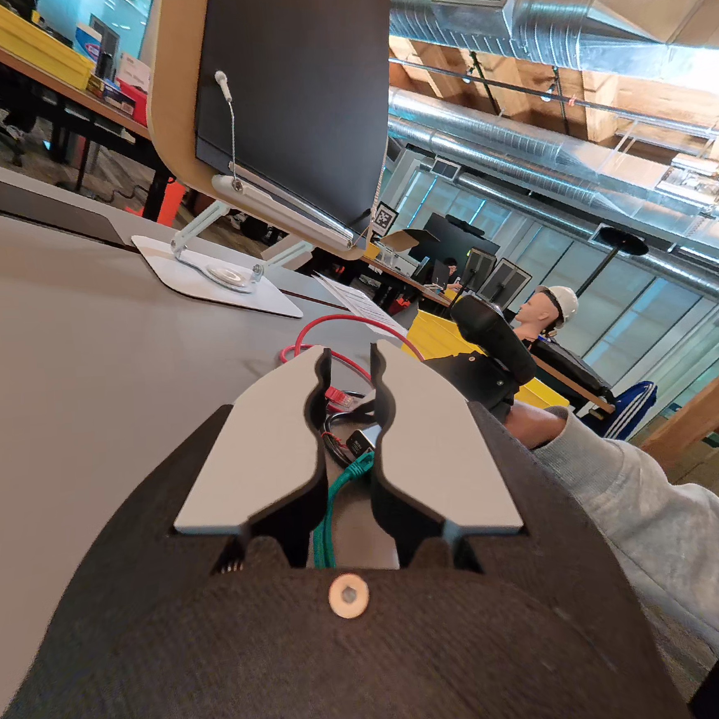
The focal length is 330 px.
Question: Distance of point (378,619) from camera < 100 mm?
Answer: Yes

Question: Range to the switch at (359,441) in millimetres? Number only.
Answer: 285

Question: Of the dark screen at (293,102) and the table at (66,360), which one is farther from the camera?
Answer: dark screen

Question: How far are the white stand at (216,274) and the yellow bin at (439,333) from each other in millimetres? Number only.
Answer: 369

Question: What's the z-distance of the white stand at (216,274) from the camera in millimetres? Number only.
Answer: 481

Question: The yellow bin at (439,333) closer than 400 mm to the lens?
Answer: No

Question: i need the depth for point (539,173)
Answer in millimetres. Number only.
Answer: 5013

